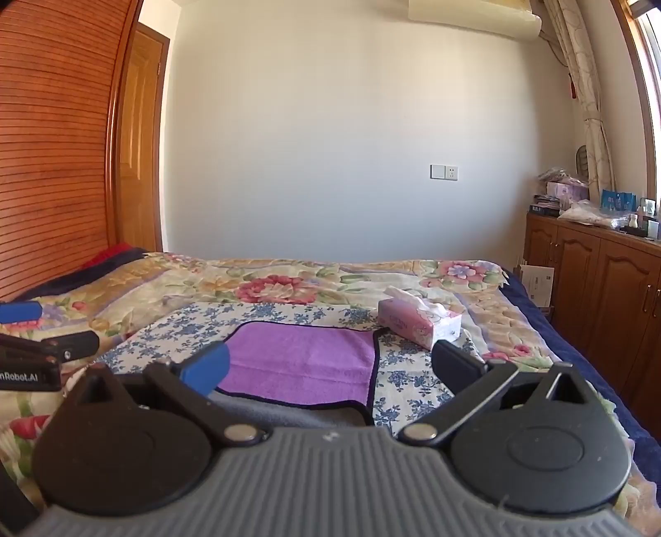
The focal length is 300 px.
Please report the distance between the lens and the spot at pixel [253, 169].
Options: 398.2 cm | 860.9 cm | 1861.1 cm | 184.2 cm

184.2 cm

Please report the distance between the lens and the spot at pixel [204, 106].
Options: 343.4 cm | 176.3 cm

176.3 cm

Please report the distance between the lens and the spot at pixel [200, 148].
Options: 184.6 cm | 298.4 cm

184.6 cm

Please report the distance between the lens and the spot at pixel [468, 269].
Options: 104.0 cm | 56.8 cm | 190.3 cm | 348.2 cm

104.0 cm

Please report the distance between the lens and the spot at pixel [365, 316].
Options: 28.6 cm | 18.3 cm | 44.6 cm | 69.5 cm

69.5 cm

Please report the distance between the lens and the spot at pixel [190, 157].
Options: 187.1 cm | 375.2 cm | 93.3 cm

187.1 cm

